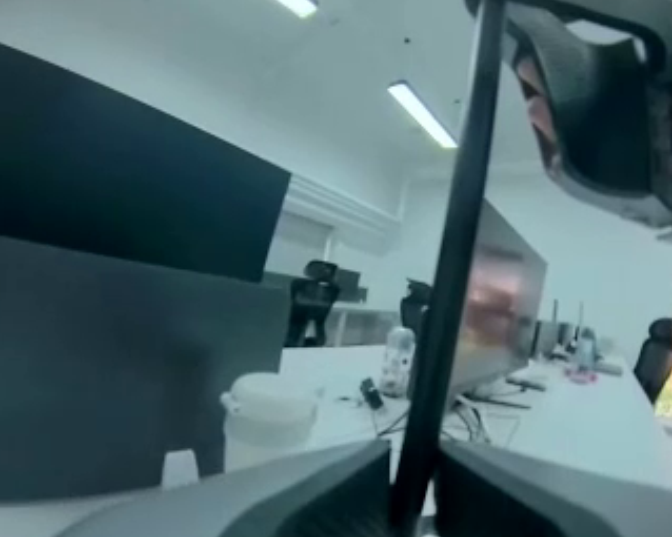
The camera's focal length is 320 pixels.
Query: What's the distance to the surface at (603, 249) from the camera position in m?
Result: 2.90
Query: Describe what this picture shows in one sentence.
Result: A tilted view of a bright office with monitors, bottles, cables and a white container on white desks, dark chairs behind them, and a dark pole held in a gripper in front.
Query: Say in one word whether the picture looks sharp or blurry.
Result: Blurry
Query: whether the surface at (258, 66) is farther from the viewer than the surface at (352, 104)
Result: No.
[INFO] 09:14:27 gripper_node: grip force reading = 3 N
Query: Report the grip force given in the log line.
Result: The grip force in the log line is 3 N.
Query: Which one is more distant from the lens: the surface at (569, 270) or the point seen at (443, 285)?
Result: surface at (569, 270)
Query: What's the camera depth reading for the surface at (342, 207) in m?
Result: 4.34
